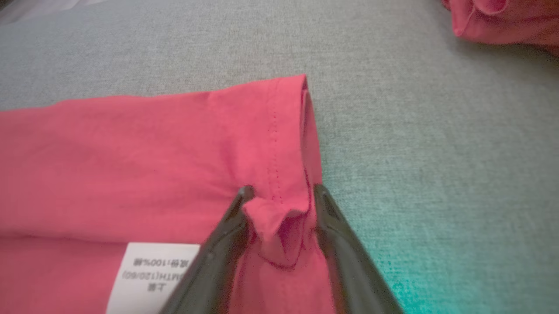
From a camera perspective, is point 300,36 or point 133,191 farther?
point 300,36

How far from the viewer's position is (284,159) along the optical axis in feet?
0.333

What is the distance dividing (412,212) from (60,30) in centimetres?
33.4

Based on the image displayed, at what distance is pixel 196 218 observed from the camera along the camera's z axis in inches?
3.89

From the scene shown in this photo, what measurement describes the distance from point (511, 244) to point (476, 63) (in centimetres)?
11.2

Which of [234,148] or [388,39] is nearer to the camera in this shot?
[234,148]

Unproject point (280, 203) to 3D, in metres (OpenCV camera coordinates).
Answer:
(0.000, 0.013, 0.097)

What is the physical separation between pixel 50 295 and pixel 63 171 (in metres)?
0.060

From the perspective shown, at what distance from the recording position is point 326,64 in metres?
0.135

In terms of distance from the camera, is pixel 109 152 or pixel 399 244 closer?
pixel 399 244

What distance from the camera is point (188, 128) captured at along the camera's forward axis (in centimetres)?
11.7

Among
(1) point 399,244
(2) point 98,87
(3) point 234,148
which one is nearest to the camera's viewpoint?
(1) point 399,244

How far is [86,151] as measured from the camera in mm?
112

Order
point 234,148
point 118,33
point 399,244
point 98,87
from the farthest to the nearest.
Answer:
1. point 118,33
2. point 98,87
3. point 234,148
4. point 399,244

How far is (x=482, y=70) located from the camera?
12.6cm

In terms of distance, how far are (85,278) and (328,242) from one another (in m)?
0.106

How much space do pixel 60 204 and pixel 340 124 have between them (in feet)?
0.481

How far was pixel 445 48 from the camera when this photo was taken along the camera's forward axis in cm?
13.8

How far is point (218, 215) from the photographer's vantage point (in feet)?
0.326

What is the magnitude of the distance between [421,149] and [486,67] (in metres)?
0.083

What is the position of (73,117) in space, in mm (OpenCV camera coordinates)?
(-118, -33, 119)

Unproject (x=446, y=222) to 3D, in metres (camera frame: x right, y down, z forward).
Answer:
(0.071, 0.020, 0.090)

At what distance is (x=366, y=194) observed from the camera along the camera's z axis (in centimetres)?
9.7
